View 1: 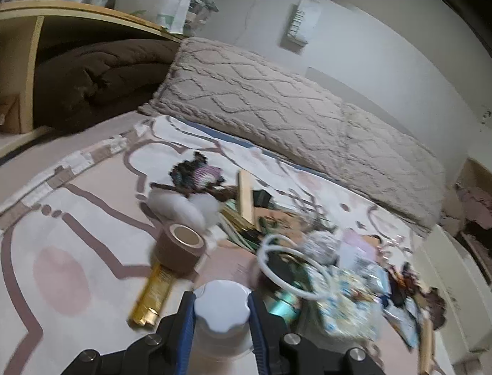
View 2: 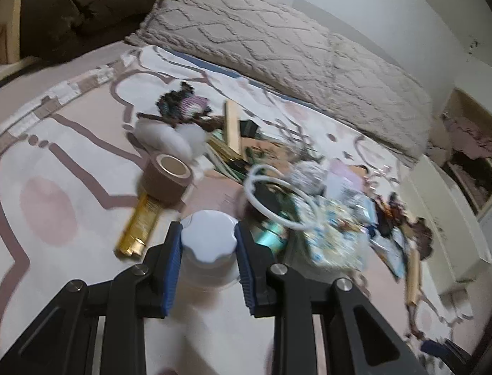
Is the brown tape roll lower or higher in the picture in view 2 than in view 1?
higher
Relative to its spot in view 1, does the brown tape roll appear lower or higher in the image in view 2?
higher
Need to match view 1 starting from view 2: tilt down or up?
up
